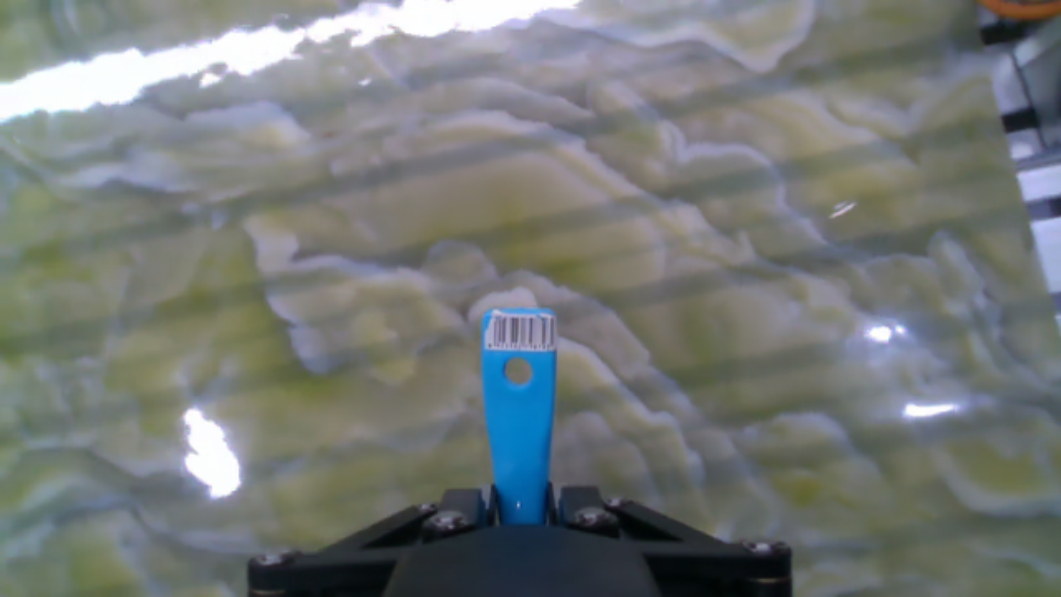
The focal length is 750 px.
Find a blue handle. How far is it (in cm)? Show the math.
Pixel: (518, 329)
Edges: (486, 416), (552, 416)
Apparent span = 552 - 486 = 66 px
Real span ≈ 1.4 cm
Distance from the camera = focal length · real span / apparent span = 750 · 1.4 / 66 = 15.9 cm
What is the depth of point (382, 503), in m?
0.333
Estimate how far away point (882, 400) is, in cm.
31.6
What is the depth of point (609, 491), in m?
0.324
